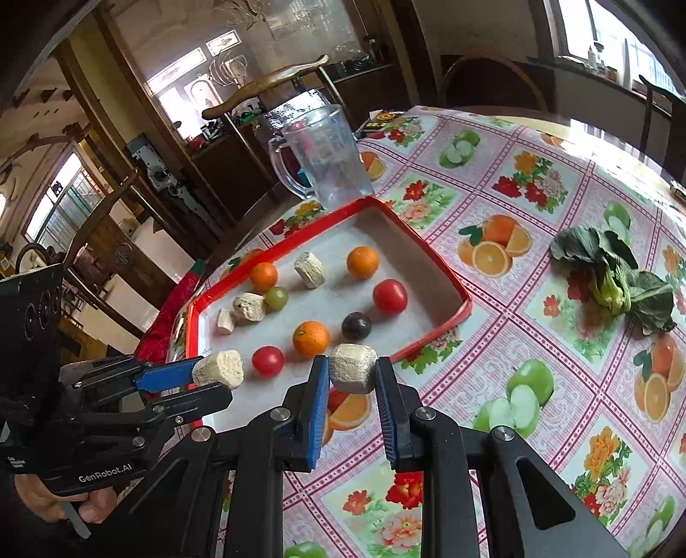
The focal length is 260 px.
If a line-scan sensor read this frame column by column starting from the right edge, which would it capture first, the orange at pixel (311,336) or the green fruit at pixel (534,374)?
A) the green fruit
B) the orange
=> A
If a laser dot intended for the green fruit at pixel (534,374) fell on the orange at pixel (311,336), would the dot be off to the right or left of where it should be?
A) left
B) right
=> A
